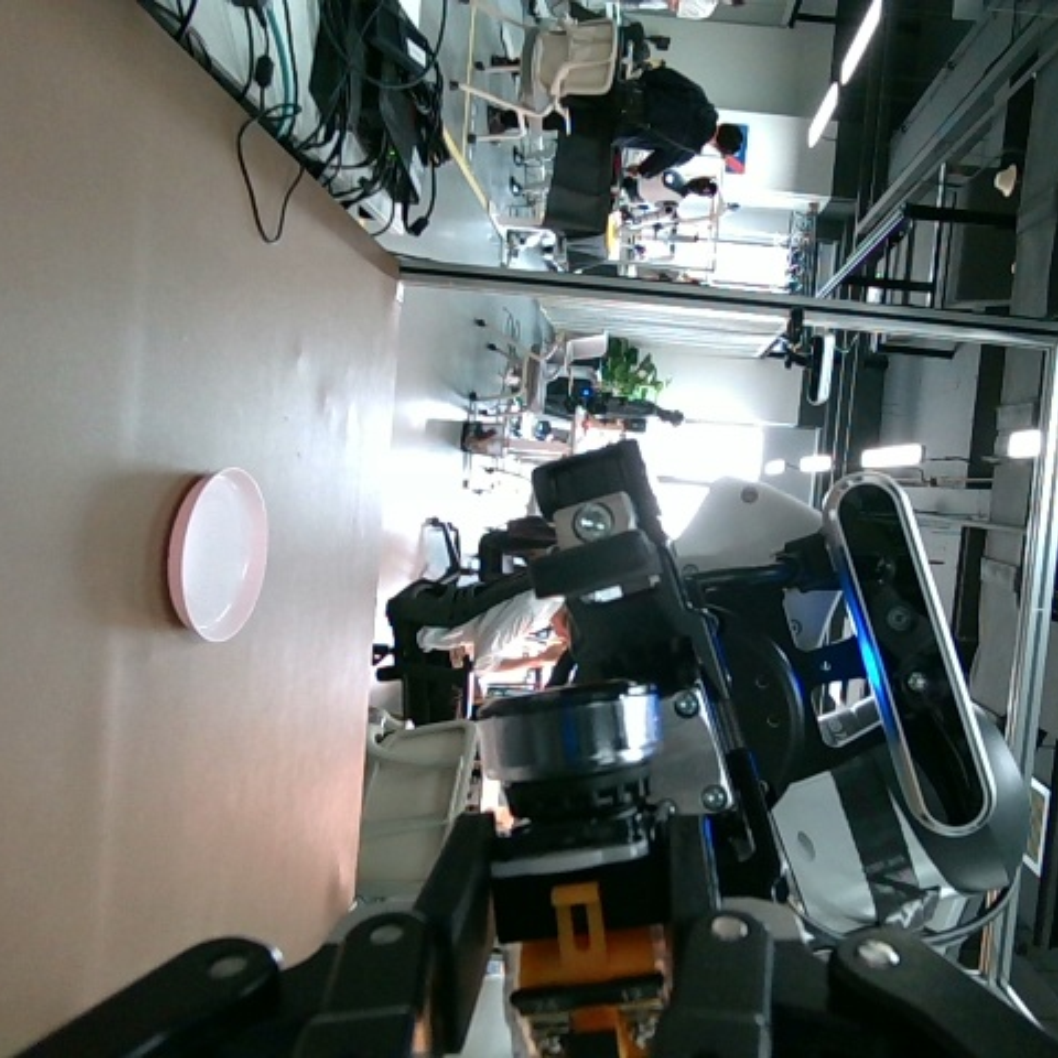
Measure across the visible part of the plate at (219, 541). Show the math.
True size ≈ 17.8 cm
Edges: (218, 472), (218, 640)
Size in pixels = 640 - 472 = 168 px
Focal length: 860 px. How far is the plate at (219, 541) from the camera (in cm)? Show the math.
Distance from the camera = focal length × true size / size in pixels = 860 × 17.8 / 168 = 91.1 cm
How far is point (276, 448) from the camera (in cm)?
103.3
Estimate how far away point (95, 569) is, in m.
0.698
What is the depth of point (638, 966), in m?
0.134
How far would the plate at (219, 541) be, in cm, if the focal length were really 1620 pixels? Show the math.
Distance from the camera = focal length × true size / size in pixels = 1620 × 17.8 / 168 = 171.6 cm
